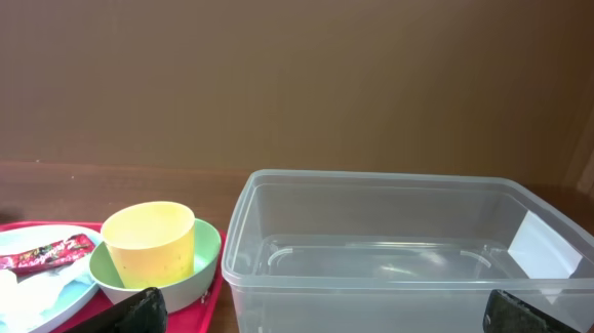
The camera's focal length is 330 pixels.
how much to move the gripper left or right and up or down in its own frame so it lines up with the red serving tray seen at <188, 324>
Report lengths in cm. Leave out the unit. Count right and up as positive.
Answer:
[-12.6, -17.1]
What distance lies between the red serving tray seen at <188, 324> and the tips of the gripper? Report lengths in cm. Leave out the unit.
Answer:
26.0
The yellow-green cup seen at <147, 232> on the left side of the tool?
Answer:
yes
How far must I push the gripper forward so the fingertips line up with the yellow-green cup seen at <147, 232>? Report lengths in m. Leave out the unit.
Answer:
0.202
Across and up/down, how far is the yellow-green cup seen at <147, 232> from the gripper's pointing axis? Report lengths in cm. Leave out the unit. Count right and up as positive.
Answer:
[-17.5, -10.6]
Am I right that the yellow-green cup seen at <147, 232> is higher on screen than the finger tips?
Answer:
yes
